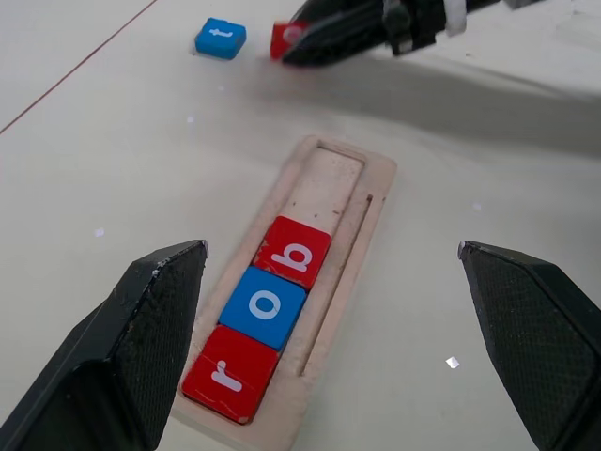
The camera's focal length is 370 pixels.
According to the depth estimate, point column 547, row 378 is 6.8 centimetres from the camera.
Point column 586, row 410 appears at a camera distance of 6.1 centimetres.
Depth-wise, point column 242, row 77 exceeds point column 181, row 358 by 17.6 centimetres.
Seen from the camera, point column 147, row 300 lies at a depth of 6.8 centimetres.
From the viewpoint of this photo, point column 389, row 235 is 20.0 centimetres away.
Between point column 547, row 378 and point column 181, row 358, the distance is 7.4 centimetres.
